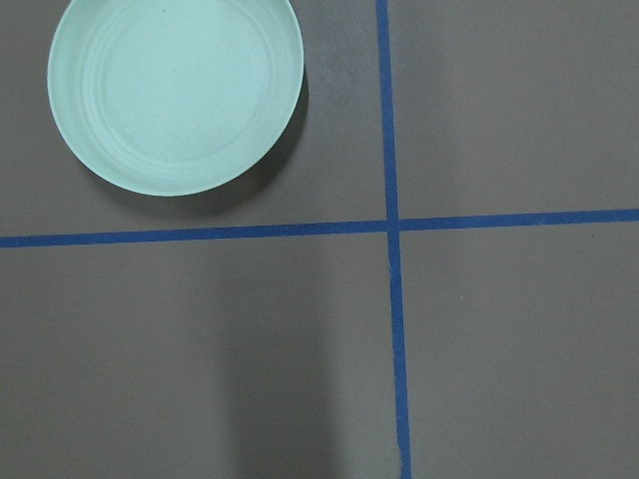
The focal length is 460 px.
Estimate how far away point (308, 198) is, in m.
0.41
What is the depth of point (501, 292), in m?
0.39
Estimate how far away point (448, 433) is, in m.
0.38
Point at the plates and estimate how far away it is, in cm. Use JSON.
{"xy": [177, 91], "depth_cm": 42.2}
